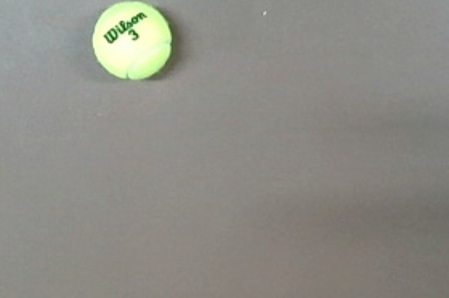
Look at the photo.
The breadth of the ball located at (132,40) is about 6.6 centimeters.
